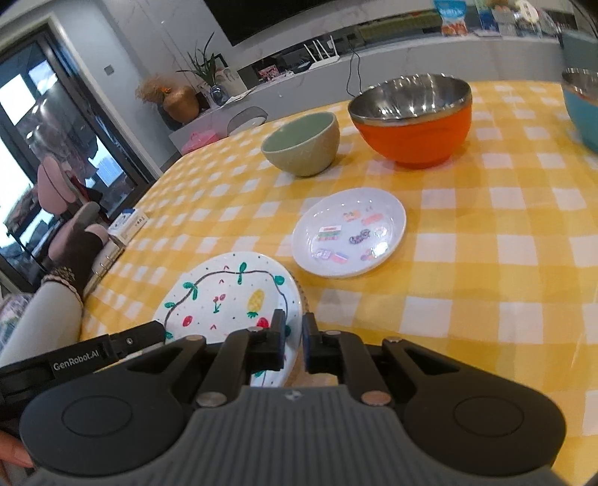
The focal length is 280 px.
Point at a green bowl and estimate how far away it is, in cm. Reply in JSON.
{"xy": [303, 146], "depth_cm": 27.7}
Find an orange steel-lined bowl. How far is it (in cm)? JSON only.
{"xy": [411, 123], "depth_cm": 19.3}
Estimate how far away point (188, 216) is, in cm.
41.2
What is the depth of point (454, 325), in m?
0.144
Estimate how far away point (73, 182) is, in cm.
128.8
